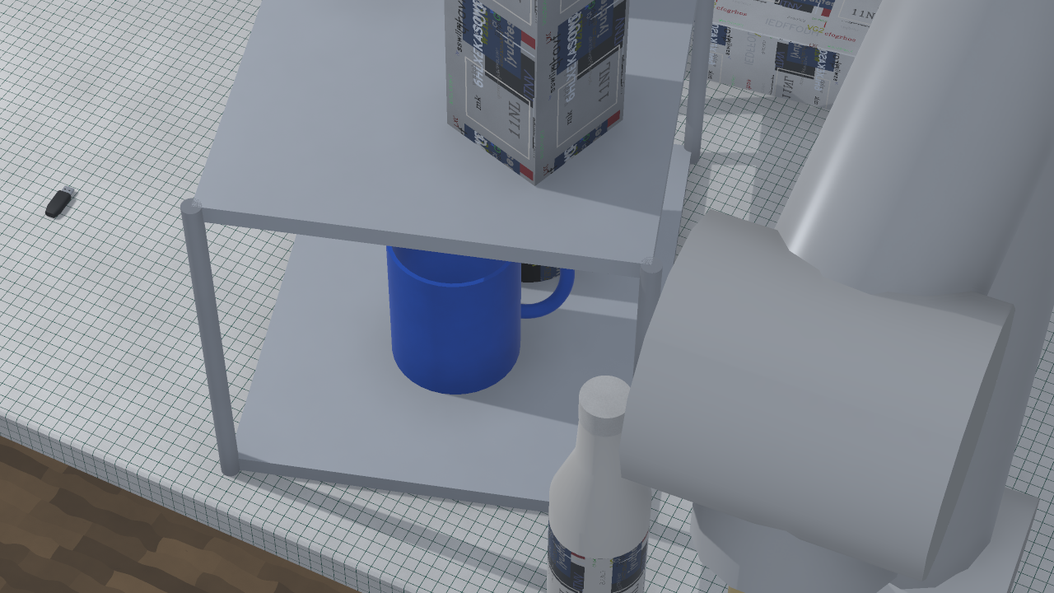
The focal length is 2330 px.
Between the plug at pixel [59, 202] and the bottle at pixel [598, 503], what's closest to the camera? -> bottle
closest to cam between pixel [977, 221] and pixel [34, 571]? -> pixel [977, 221]
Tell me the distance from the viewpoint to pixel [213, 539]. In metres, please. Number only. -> 2.38
